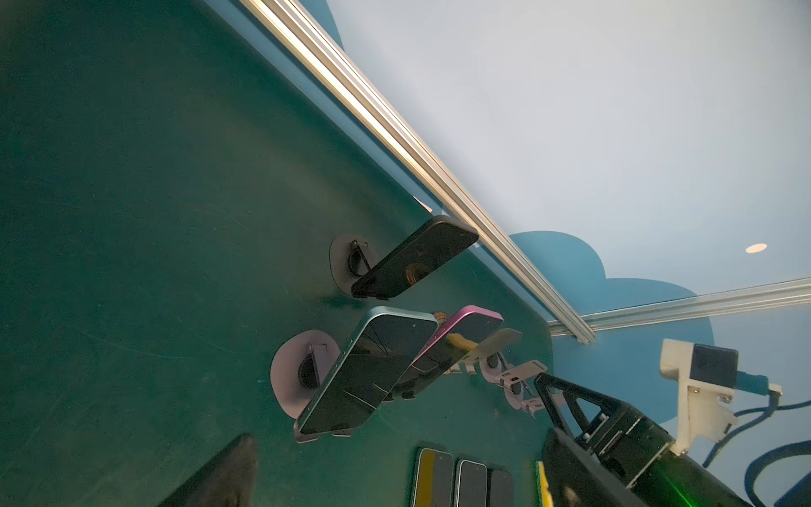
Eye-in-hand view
How far ahead along the tool axis is the purple phone from the TCP?
15.2 centimeters.

How should I move, left or right, to get my gripper in line with the purple phone?
Right.

